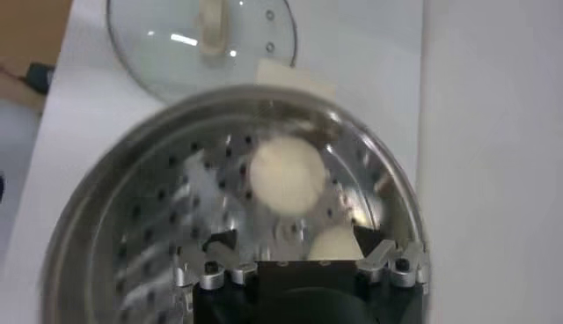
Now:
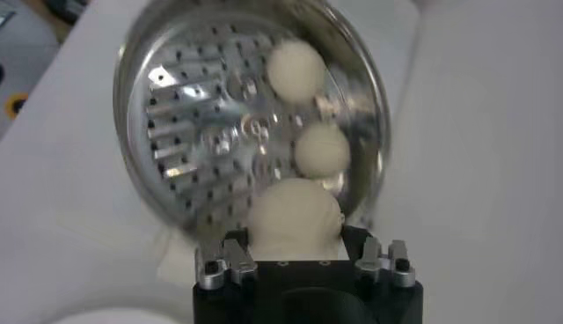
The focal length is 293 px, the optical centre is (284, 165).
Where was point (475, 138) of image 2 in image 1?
[531, 158]
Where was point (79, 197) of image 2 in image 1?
out of view
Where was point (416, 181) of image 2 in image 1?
[461, 211]
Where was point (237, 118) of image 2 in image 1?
hidden
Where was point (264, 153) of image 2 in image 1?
hidden
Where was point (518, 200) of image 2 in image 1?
out of view
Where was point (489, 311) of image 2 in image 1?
out of view
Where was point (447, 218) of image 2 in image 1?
[513, 267]
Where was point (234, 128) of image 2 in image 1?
hidden
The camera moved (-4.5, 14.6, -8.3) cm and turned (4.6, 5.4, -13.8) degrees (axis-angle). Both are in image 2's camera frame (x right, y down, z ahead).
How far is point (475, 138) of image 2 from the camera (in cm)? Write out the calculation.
Match in image 1: (531, 158)
Lens distortion: small
Without the rotation = (531, 158) rotated by (-4.6, -5.4, 13.8) degrees = (482, 233)
Shift in y = 233 - 138 = 95 px
Pixels from centre = 233 - 165 = 68 px
Depth = (focal length · move down - pixels from centre · move ahead) / shift = (293 · 14.6 - 68 · (-8.3)) / 95 = (4277.8 - (-564.4)) / 95 = 4842.2 / 95 = 51.0 cm
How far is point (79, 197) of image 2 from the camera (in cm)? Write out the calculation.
Match in image 1: out of view, so can't triangulate
Depth by eye ≈ 39.1 cm
